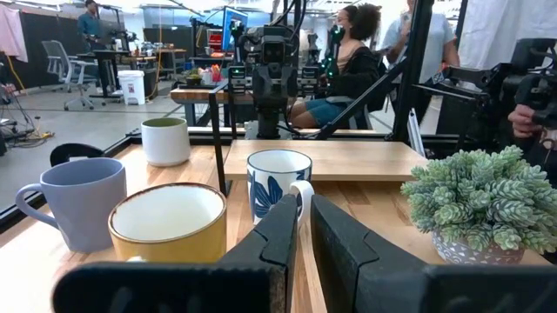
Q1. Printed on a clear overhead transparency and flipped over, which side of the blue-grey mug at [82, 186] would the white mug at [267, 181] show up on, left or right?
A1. left

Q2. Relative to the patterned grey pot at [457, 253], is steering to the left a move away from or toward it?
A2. away from

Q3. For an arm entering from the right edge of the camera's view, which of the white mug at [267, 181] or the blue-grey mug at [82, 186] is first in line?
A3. the white mug

